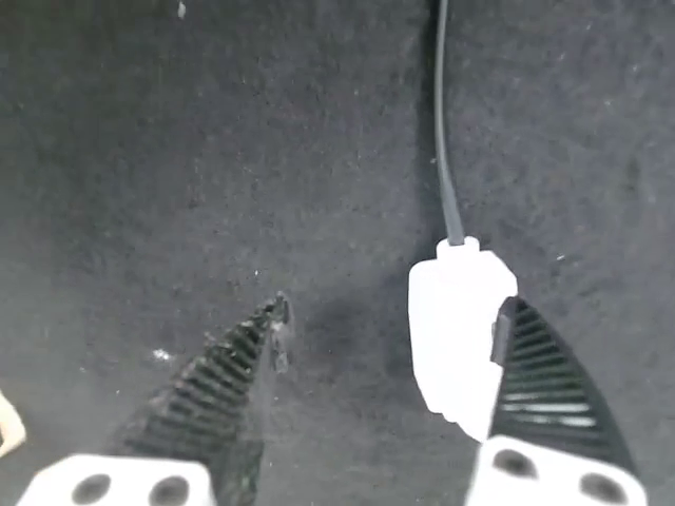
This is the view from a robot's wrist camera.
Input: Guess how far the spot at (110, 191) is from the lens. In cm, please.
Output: The distance from the camera to the spot at (110, 191) is 15 centimetres.
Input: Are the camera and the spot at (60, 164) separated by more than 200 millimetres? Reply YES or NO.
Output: NO
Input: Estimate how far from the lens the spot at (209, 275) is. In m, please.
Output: Looking through the camera, the spot at (209, 275) is about 0.16 metres away.
